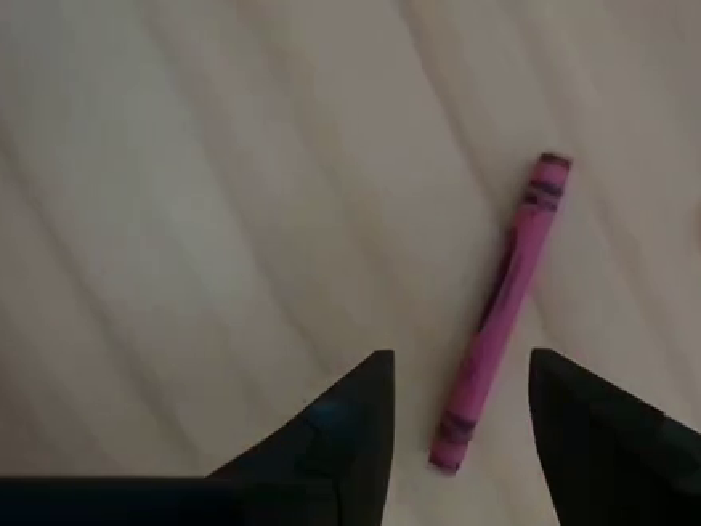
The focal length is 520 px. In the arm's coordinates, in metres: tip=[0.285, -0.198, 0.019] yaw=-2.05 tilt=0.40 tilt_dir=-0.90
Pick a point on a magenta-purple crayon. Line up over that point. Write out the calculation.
Magenta-purple crayon: pixel (502, 332)
Spot straight below the gripper: (441, 357)
Gap right in the image ~ 0.015 m
Gap up in the image ~ 0.006 m
Image right, in the arm's axes = (cos(yaw), sin(yaw)) = (cos(-2.05), sin(-2.05)) = (-0.461, -0.887)
Image up, in the arm's axes = (-sin(yaw), cos(yaw)) = (0.887, -0.461)
Move = gap right * image right + gap up * image up = 0.015 * (-0.461, -0.887) + 0.006 * (0.887, -0.461) = (-0.002, -0.016) m
Goal = tip + move = (0.285, -0.198) + (-0.002, -0.016) = (0.283, -0.214) m
Length of the move = sqrt((-0.002)**2 + (-0.016)**2) = 0.016 m
Lined up before the move (within 0.02 m)? 0.016 < 0.02, so yes
